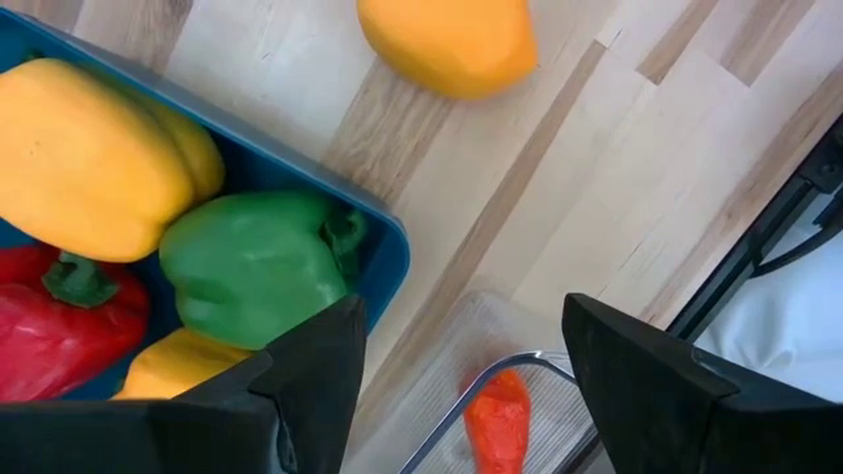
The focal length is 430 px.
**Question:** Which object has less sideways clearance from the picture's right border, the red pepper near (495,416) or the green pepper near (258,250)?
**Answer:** The red pepper

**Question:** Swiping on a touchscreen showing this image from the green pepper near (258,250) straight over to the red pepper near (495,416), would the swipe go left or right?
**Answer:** Right

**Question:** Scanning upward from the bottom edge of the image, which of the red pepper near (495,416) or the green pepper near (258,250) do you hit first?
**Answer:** The red pepper

